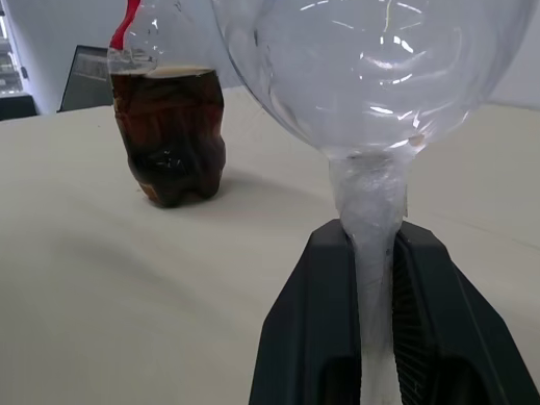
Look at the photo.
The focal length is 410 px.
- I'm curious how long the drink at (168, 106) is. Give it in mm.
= 91
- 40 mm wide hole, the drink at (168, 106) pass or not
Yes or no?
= No.
